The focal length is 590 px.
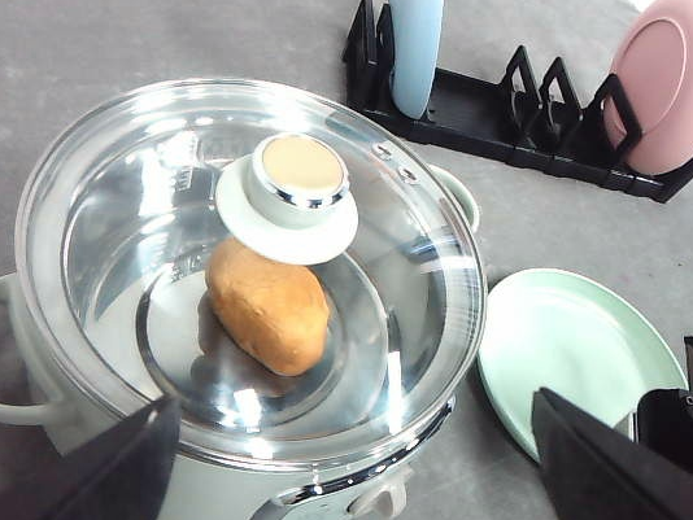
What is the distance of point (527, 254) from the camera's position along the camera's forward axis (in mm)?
581

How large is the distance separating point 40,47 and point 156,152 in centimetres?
28.0

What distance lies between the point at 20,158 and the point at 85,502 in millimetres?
447

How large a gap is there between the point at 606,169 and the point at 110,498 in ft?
2.23

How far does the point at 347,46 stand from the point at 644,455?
2.159ft

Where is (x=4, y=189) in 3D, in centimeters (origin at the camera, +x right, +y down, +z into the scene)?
(-25.2, -5.2, 44.5)

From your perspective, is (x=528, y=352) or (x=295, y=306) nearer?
(x=295, y=306)

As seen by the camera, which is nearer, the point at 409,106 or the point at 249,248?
the point at 249,248

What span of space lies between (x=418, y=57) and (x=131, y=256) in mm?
315

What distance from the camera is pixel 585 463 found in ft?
0.33

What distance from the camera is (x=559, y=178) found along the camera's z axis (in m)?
0.67

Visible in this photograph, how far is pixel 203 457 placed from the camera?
9.48 inches

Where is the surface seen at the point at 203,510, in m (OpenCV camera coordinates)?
(-0.068, 0.120, 0.284)

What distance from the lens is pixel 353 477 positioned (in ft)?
0.88

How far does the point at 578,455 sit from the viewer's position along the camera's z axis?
0.10 metres

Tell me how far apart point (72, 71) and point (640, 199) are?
2.039 ft

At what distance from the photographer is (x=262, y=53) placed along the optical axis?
638mm

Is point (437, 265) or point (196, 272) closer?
point (437, 265)

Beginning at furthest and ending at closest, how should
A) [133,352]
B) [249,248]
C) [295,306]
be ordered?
1. [133,352]
2. [295,306]
3. [249,248]

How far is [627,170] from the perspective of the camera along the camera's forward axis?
674mm

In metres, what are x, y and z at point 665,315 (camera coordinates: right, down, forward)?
(0.322, 0.056, 0.589)

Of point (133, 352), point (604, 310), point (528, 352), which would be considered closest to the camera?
point (133, 352)

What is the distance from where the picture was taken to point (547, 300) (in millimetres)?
547
